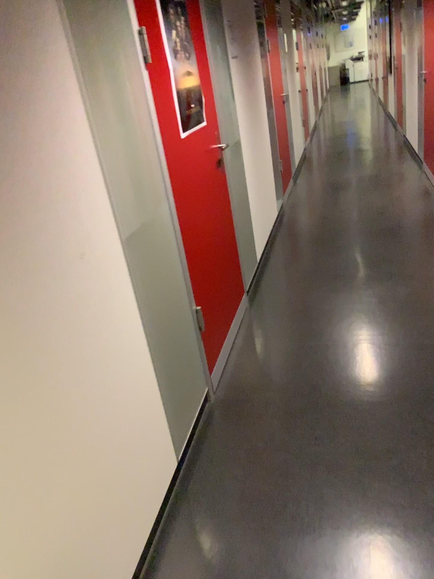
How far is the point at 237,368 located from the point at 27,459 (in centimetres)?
160

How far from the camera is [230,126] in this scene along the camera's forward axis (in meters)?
3.05

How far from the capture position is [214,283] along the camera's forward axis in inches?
102

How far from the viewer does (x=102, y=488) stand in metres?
1.34

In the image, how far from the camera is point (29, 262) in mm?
1086

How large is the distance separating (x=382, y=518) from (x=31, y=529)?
1.14 meters

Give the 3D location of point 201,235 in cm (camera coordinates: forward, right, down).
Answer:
(241, -7, -24)

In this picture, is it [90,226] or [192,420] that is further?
[192,420]

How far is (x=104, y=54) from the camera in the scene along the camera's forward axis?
1484 millimetres

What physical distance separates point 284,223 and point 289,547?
3.58 metres

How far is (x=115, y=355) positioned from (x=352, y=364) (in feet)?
4.62

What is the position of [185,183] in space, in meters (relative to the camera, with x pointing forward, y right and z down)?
(2.20, -0.14, -0.46)

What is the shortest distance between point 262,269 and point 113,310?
2.40 meters

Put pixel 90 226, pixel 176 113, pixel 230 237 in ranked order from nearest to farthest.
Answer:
pixel 90 226 → pixel 176 113 → pixel 230 237

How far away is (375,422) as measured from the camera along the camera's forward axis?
6.63 ft

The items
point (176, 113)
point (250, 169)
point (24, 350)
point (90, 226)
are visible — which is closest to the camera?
point (24, 350)

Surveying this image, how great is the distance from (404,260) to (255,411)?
1878mm

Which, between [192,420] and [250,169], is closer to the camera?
[192,420]

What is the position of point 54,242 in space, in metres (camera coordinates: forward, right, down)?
(1.18, -0.40, -0.10)

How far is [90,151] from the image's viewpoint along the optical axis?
1375 millimetres

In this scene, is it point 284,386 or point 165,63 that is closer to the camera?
point 165,63

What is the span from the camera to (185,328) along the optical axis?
7.00 feet

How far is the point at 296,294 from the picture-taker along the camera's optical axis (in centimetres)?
327
